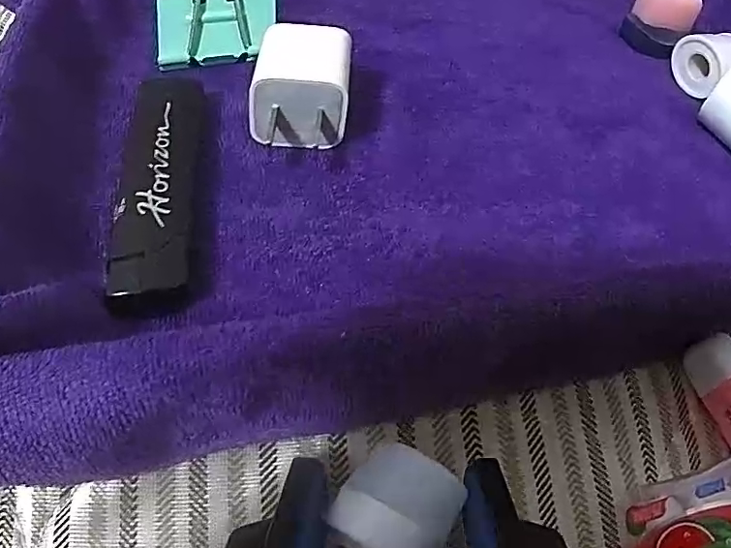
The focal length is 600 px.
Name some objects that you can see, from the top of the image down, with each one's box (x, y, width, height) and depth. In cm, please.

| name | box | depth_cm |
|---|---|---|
| white power adapter | [248, 23, 103, 126] | 15.1 |
| black lighter | [106, 76, 99, 239] | 13.3 |

